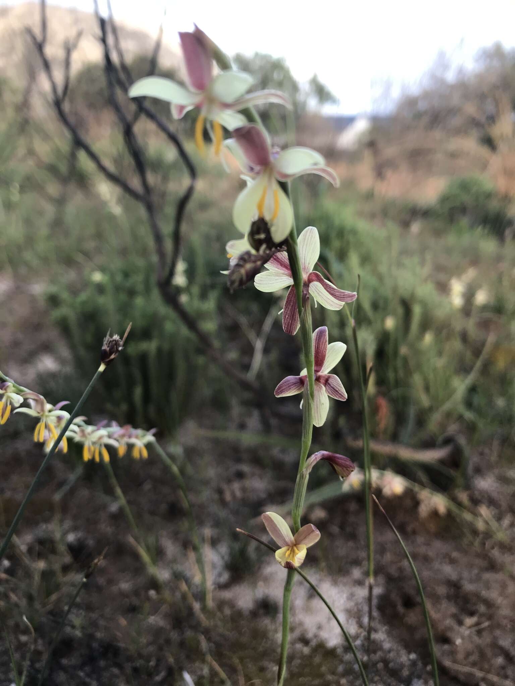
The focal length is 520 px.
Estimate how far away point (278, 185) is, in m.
0.115
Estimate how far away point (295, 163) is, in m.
0.109
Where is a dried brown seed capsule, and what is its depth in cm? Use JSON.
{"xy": [112, 346], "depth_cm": 15.0}
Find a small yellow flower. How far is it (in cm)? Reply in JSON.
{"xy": [290, 540], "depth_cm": 14.8}
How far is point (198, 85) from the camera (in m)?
0.107
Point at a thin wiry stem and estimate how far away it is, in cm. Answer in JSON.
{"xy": [367, 483], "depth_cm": 20.6}
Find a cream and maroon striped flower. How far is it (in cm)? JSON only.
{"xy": [309, 281], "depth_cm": 14.2}
